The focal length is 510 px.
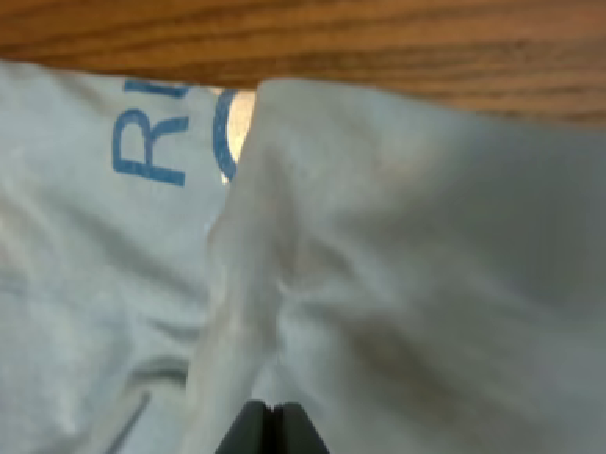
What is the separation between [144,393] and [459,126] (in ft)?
0.53

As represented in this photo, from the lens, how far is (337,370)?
0.18 meters

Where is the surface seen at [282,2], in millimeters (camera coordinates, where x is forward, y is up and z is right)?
(191, 83, -8)

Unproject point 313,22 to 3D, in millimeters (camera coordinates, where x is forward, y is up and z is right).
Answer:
(188, 74, 4)

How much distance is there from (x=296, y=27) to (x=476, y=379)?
0.14 meters

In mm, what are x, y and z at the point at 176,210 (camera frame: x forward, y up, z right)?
(204, 7, -52)

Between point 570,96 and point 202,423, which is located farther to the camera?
point 202,423

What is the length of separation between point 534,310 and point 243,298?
0.10 meters

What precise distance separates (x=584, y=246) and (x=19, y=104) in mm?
233

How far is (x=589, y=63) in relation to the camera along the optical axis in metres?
0.16

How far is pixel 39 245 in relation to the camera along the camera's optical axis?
22.7 cm

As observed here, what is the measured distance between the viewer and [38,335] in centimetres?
22.8

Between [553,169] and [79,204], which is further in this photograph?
[79,204]

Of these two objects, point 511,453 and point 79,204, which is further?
point 79,204

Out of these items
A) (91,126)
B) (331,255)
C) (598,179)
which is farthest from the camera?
(91,126)

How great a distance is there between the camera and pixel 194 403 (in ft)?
0.64

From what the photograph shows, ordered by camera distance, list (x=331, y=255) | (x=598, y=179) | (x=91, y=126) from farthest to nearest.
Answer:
(x=91, y=126), (x=331, y=255), (x=598, y=179)

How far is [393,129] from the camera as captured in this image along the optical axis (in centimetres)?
17.6

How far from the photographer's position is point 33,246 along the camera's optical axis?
229 mm

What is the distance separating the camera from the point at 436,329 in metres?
0.17

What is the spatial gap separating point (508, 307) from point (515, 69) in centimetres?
7.6

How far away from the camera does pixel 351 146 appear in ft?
0.59

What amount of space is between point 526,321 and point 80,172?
0.18 m
